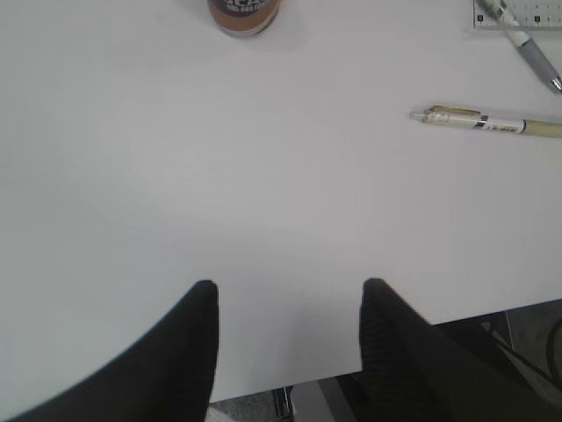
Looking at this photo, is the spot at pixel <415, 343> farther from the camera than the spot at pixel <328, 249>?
no

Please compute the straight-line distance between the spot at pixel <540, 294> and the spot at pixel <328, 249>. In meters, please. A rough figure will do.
~0.18 m

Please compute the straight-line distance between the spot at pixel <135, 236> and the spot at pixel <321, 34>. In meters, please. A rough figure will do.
Roughly 0.23 m in a straight line.

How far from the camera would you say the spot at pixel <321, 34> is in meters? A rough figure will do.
I'd say 0.36 m.

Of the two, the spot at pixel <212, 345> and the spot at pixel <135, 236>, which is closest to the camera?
Should be the spot at pixel <212, 345>.

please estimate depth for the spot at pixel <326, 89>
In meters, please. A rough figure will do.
I'd estimate 0.36 m.

